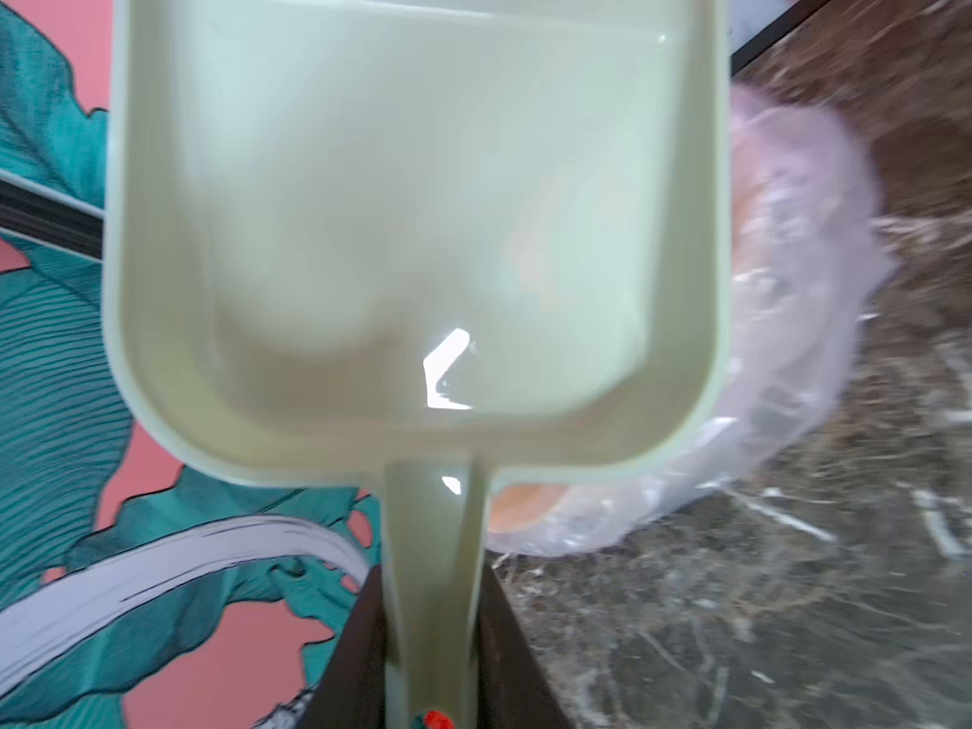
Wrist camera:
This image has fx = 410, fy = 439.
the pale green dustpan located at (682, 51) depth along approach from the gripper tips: 5 centimeters.
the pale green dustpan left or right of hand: Right.
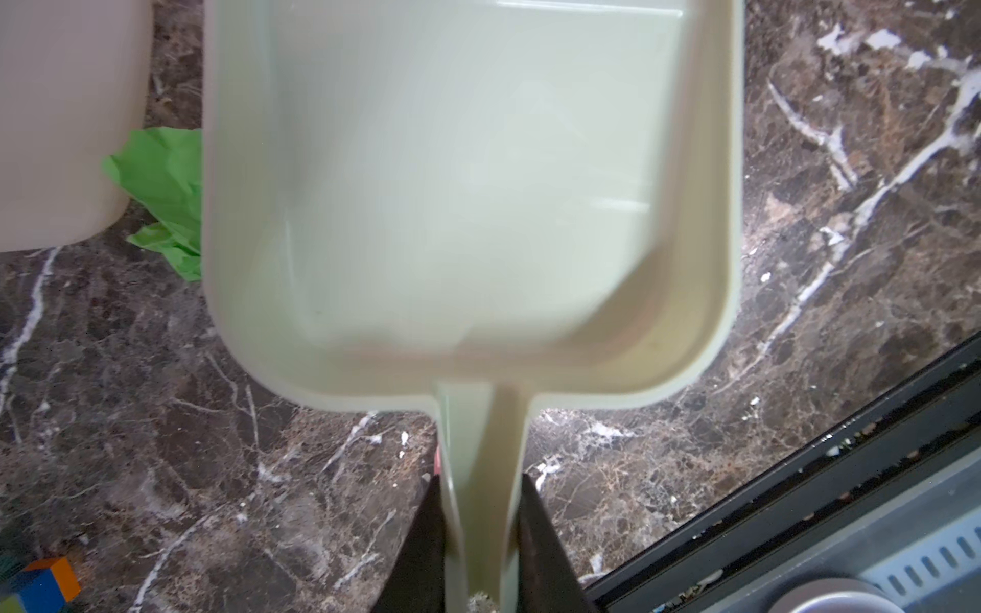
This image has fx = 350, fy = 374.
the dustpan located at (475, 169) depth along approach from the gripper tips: 4 centimeters.
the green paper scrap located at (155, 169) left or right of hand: Left.
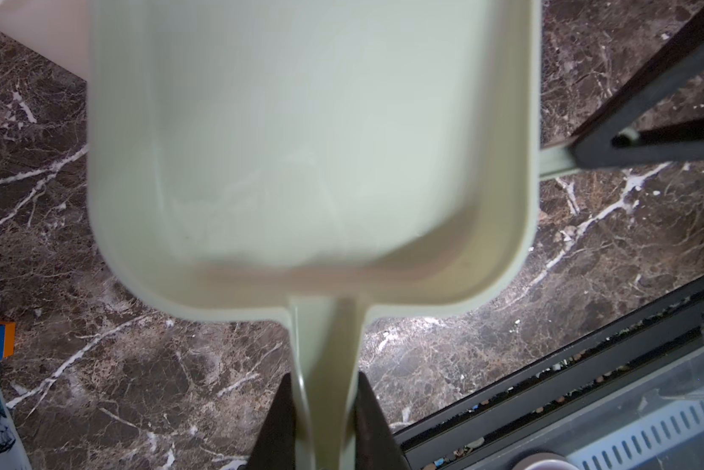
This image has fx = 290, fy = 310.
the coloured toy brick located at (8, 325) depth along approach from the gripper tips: 16 centimeters.
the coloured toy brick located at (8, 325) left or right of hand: Left.
